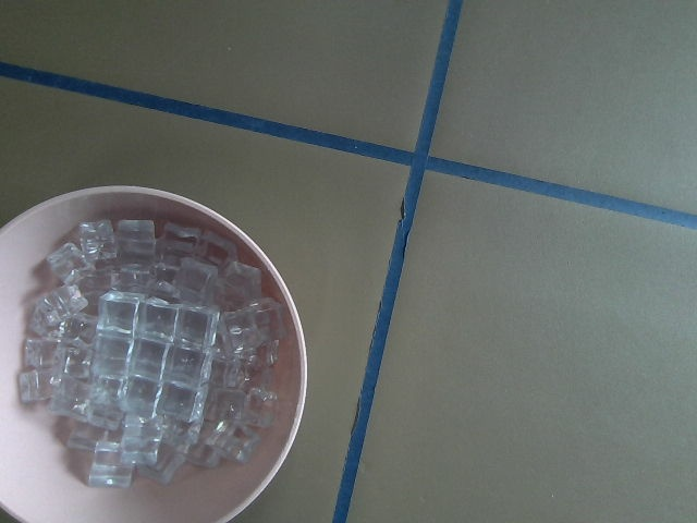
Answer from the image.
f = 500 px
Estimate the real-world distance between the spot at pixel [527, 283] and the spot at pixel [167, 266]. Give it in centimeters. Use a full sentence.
In the real scene, the spot at pixel [527, 283] and the spot at pixel [167, 266] are separated by 25.4 cm, point to point.
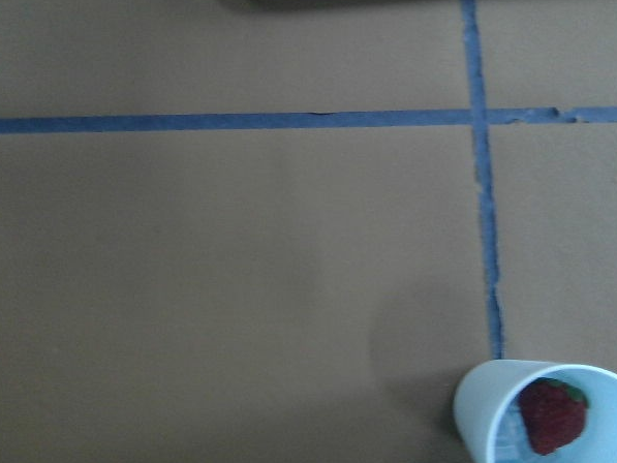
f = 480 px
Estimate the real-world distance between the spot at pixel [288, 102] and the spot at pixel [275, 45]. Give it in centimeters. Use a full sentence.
In the real scene, the spot at pixel [288, 102] and the spot at pixel [275, 45] are separated by 3.8 cm, point to point.
